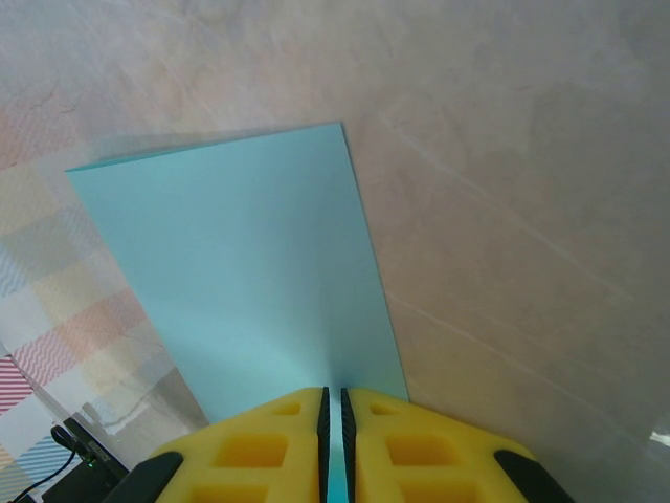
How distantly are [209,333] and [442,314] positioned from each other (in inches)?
2.96

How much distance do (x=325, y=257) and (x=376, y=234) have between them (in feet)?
0.040

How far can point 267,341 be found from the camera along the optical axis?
3.90 inches

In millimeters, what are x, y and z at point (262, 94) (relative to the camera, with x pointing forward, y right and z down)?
(64, -11, -25)

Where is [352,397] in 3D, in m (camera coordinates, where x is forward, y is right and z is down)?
(0.083, 0.004, 0.029)

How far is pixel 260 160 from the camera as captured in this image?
0.232ft

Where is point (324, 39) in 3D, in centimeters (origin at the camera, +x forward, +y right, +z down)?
(5.3, -0.1, -2.8)

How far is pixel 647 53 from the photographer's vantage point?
35mm

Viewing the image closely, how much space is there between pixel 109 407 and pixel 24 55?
0.880ft

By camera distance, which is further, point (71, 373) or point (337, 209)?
point (71, 373)

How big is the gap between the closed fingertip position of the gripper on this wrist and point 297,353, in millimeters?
15

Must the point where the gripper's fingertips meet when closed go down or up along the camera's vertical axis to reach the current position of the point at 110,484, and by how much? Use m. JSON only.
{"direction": "down", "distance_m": 0.224}

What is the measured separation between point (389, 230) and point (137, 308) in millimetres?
122

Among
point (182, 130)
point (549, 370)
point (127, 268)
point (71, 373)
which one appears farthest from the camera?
point (71, 373)

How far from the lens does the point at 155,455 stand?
2.48 inches

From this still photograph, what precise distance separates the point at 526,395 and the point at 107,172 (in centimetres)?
10.5

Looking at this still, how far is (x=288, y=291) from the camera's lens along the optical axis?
83 mm

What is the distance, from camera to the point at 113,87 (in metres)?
0.088

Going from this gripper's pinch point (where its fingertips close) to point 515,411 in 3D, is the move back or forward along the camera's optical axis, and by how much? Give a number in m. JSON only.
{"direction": "back", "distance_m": 0.028}

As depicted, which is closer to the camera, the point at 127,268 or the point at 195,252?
the point at 195,252

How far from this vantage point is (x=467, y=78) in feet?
0.148

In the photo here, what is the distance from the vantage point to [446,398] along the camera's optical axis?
7.3 centimetres

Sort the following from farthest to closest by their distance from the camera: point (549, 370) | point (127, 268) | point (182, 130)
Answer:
point (127, 268) > point (182, 130) > point (549, 370)

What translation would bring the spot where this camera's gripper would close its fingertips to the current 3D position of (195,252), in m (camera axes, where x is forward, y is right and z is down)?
(0.005, -0.033, -0.035)

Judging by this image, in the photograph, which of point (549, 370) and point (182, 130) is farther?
point (182, 130)

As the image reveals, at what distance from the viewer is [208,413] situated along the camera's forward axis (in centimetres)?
15.8

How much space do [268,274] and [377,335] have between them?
2.6 cm
